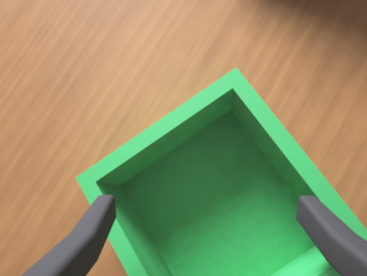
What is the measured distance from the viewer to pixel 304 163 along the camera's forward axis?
0.410 feet

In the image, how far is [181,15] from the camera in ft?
0.633

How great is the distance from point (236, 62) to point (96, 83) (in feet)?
0.312

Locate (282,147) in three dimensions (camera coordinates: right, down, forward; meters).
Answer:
(0.046, 0.004, 0.128)

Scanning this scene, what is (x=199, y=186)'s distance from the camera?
0.163 m

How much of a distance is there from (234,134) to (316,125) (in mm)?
49

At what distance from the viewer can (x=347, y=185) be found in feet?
0.508

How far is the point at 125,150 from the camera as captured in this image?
0.139m

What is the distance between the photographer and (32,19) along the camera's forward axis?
211mm

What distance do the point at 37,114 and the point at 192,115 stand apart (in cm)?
12.0

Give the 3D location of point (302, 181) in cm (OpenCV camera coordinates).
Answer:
(5.5, 2.0, 12.7)

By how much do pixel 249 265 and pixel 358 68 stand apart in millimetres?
132

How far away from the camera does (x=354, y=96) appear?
0.165 m

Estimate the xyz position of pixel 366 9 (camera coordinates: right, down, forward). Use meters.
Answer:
(0.114, -0.080, 0.175)

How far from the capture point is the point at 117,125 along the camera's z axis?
183 mm

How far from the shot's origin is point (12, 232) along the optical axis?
0.582 ft
